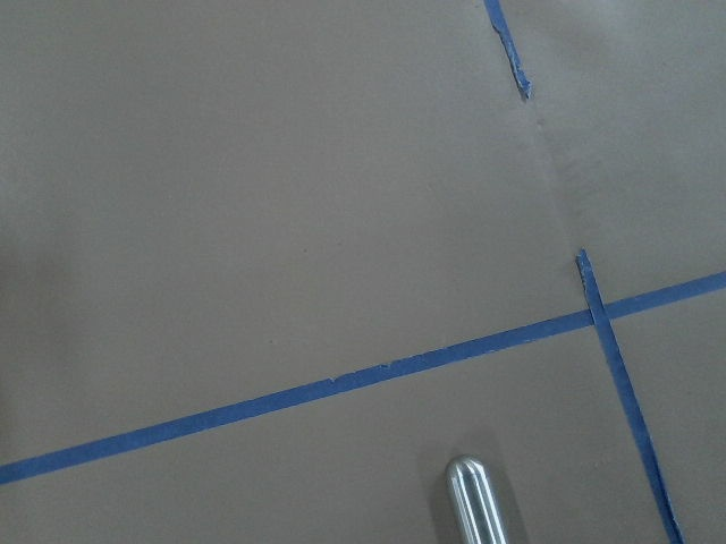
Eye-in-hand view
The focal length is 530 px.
Operator: For the log: distance between the spot at pixel (703, 319) and the spot at pixel (634, 430)? Answer in centimetres. Reply in plain English.
Robot: 8.4 cm
Operator: Along the viewing direction, how far away is the spot at pixel (280, 332)? Answer in centimetres. Reply in plain English.
Robot: Estimated at 30.9 cm.
Operator: Compute the depth of the spot at pixel (138, 155) in camera coordinates. Answer in centimetres. Reply in plain English.
Robot: It's roughly 32.5 cm from the lens.
Operator: what depth is the spot at pixel (634, 430) at
Answer in centimetres. Reply in plain English.
Robot: Depth: 30.9 cm.
Operator: Would the spot at pixel (703, 319) be more than 22 cm from the camera in this shot? True or false?
Robot: true
